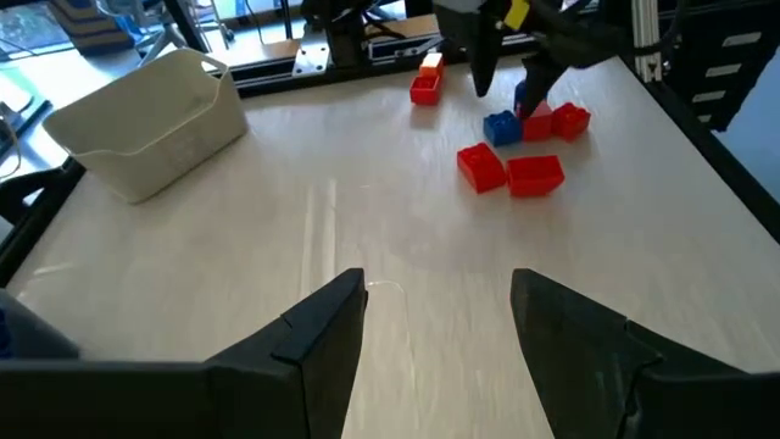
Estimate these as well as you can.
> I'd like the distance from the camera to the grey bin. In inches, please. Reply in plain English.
Maybe 20.6 in.
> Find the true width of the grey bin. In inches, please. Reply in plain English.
Maybe 7.2 in.
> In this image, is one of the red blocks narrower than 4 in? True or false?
true
